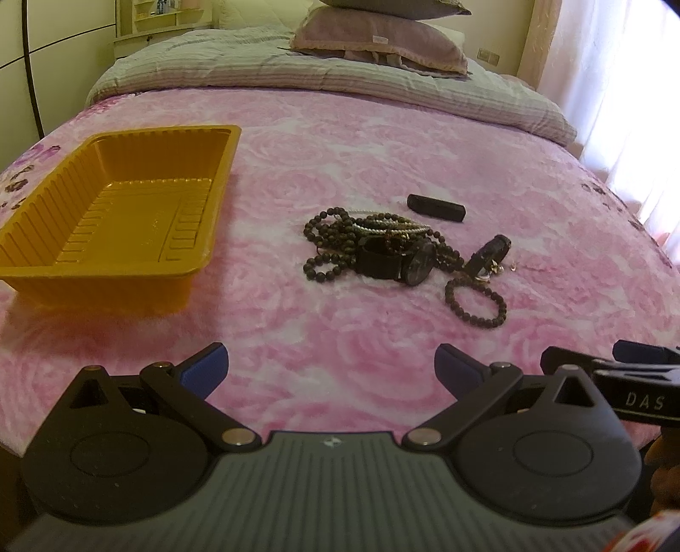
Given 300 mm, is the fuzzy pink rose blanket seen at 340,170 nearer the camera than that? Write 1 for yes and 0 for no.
0

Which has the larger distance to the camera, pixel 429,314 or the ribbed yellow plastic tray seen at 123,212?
The ribbed yellow plastic tray seen at 123,212

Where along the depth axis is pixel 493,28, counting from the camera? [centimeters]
About 148.1 cm

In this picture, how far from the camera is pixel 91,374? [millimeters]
About 73 mm

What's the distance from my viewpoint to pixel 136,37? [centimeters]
About 121.3 cm

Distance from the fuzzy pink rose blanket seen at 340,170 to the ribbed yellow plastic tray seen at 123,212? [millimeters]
About 281 mm

